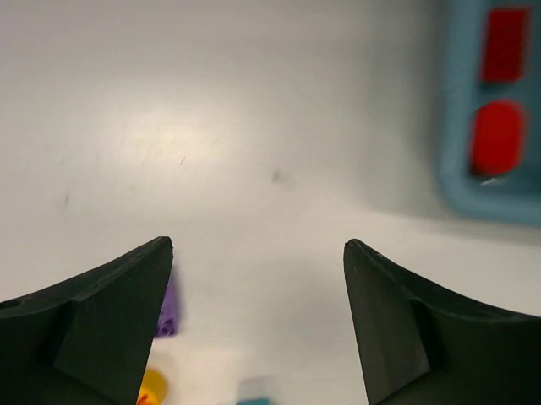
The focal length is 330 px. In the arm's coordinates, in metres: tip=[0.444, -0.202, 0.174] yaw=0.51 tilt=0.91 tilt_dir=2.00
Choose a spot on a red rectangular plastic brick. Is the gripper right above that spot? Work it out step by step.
Red rectangular plastic brick: pixel (508, 29)
Where the gripper would land: (243, 230)
Offset right in the image ~ 0.232 m
Offset up in the image ~ 0.181 m
Image right, in the arm's axes = (cos(yaw), sin(yaw)) = (cos(0.51), sin(0.51)) = (0.873, 0.488)
Image up, in the arm's axes = (-sin(yaw), cos(yaw)) = (-0.488, 0.873)
Move = offset right * image right + offset up * image up = 0.232 * (0.873, 0.488) + 0.181 * (-0.488, 0.873) = (0.114, 0.271) m
Target = tip + move = (0.444, -0.202) + (0.114, 0.271) = (0.558, 0.069) m
Length of the move = sqrt(0.114**2 + 0.271**2) = 0.294 m
Lined up (within 0.02 m)? 0.294 >= 0.02, so no
